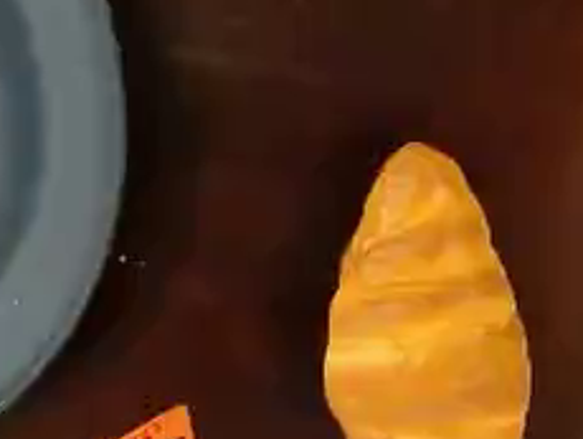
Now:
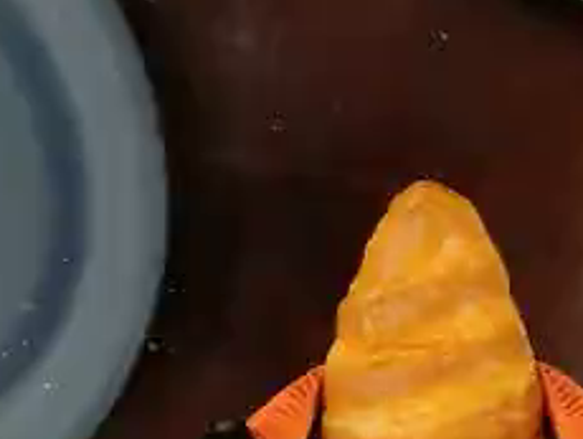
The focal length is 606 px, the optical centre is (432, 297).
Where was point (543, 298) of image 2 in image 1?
[527, 197]
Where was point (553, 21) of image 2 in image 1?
out of view
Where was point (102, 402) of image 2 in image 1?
[71, 313]
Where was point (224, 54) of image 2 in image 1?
out of view
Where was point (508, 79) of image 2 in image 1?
out of view
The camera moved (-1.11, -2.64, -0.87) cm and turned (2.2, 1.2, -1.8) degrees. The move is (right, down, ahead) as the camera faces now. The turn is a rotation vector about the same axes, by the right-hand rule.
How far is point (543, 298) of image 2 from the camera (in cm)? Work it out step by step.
Same point in image 1: (527, 197)
Lens distortion: small
Corrected for the turn = (527, 197) rotated by (-2.2, -1.2, 1.8) degrees = (516, 224)
Disparity in y = 224 - 298 = -74 px
Pixels from centre = 224 - 297 = -73 px
Depth = (focal length · move down - pixels from centre · move ahead) / disparity = (606 · (-2.64) - (-73) · (-0.87)) / (-74) = (-1599.84 - 63.51) / (-74) = -1663.35 / (-74) = 22.5 cm
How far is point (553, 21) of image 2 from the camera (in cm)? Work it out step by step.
Same point in image 1: out of view, so can't triangulate
Depth by eye ≈ 20.7 cm
